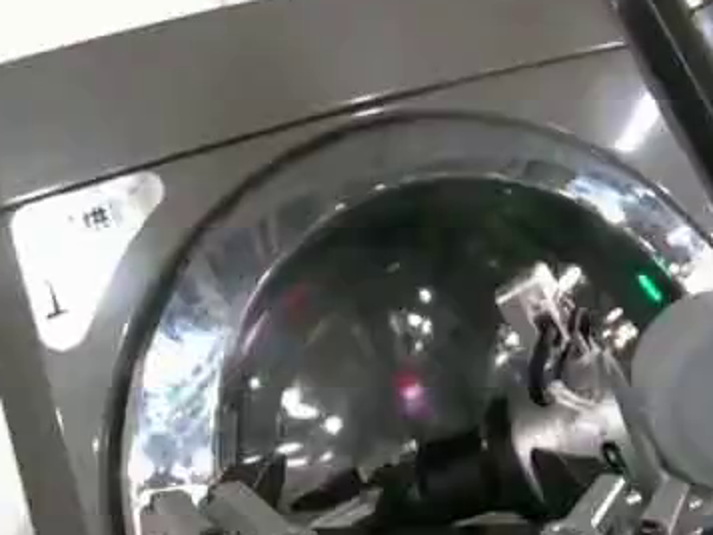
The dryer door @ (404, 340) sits 52.8 cm from the camera.
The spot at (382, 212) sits 54.1 cm from the camera.
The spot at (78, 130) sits 55.4 cm from the camera.
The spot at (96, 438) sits 48.1 cm from the camera.
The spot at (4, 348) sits 50.9 cm from the camera.
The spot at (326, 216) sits 52.6 cm from the camera.
